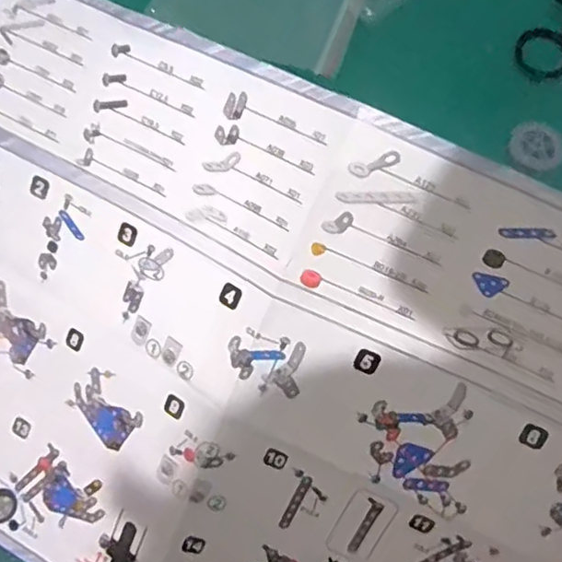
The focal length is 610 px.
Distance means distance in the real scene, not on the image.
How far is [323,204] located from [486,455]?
3.01 inches

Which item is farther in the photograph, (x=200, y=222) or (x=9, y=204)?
(x=9, y=204)

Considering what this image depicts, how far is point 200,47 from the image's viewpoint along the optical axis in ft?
0.510

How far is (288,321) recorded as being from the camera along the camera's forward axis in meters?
0.154

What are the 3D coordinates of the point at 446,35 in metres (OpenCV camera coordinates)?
(0.107, -0.158, 0.394)

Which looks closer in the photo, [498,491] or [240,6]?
[498,491]

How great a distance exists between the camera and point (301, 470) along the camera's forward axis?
0.166m

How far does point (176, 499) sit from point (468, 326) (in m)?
0.093

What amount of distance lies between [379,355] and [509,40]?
32.0cm

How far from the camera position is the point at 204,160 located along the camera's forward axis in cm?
16.0

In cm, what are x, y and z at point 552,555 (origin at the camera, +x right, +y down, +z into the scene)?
(7.0, 7.1, 15.9)

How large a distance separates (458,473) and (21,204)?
14.5cm

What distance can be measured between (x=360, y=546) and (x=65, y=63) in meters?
0.158

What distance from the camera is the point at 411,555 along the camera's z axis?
0.171m

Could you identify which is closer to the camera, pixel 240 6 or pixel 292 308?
pixel 292 308

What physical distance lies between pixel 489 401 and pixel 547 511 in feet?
0.108

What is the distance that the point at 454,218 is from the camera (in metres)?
0.143

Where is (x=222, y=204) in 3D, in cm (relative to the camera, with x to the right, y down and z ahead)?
(-1.5, -2.0, 15.9)

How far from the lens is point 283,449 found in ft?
0.538

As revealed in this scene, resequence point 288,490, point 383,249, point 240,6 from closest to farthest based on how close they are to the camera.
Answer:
point 383,249 → point 288,490 → point 240,6

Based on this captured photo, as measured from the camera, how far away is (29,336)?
7.46 inches

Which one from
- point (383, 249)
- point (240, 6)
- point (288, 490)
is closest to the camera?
point (383, 249)

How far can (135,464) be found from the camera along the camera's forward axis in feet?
0.584
